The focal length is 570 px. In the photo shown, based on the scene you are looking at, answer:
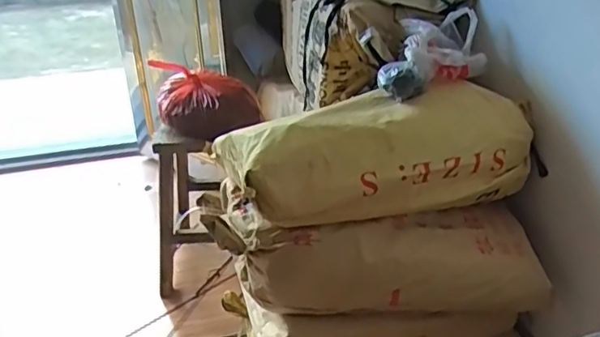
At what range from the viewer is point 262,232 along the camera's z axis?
1074 millimetres

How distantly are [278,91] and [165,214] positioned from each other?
23.96 inches

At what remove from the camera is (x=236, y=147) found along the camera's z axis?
3.899 ft

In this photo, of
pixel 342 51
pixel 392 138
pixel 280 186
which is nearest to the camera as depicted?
pixel 280 186

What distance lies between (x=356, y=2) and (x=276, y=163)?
0.566 meters

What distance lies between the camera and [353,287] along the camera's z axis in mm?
1113

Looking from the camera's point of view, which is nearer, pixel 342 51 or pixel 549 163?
pixel 549 163

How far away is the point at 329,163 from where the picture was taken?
3.426 ft

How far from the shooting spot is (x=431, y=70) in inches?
48.95

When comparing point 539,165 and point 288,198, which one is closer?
point 288,198

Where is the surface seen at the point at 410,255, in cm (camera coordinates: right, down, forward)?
(21.6, 17.0, 111.6)

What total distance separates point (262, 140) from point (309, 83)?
1.898 ft

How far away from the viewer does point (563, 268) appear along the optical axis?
3.975 feet

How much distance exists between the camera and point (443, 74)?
1.278 meters

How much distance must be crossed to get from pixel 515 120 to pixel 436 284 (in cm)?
39.4

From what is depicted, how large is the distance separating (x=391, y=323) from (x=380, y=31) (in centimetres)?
70.2

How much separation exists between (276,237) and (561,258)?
24.73 inches

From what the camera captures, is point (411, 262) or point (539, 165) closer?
point (411, 262)

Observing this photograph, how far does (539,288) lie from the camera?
1180 mm

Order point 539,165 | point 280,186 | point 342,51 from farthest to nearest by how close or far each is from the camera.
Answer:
1. point 342,51
2. point 539,165
3. point 280,186

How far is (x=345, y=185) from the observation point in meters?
1.057

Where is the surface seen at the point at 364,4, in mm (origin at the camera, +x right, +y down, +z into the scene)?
(157, -399, 1391)

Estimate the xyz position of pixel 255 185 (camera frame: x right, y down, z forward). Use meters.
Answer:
(-0.078, 0.030, 0.996)
